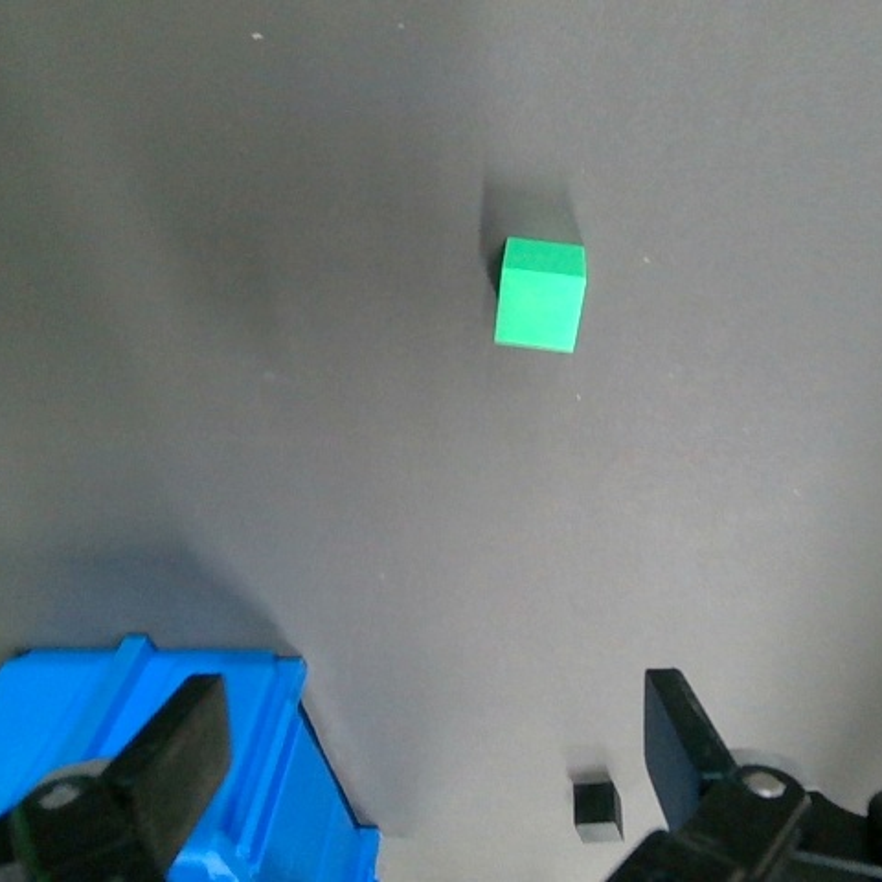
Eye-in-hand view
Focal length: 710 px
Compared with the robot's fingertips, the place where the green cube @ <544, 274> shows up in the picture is higher.
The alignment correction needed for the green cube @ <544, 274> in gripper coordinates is 3.5 cm right and 12.2 cm up.
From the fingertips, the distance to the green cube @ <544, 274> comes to 18.9 cm.
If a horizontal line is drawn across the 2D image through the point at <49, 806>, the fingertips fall above it.
